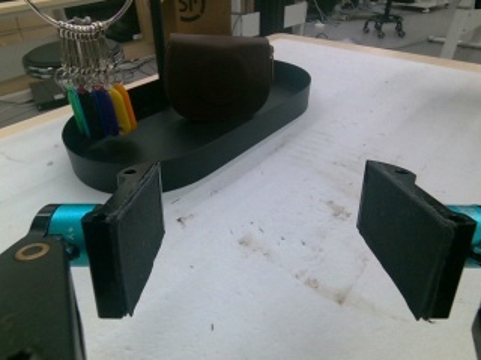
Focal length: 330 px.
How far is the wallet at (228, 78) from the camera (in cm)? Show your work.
Real span ≈ 10.7 cm
Endpoints: (164, 75), (270, 81)
Span in the image = √((270 - 164)² + (81 - 75)²) = 106 px
Distance from the camera = focal length · real span / span in the image = 330 · 10.7 / 106 = 33.3 cm
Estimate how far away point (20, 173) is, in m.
0.294
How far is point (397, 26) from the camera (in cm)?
311.8
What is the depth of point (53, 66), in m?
0.988
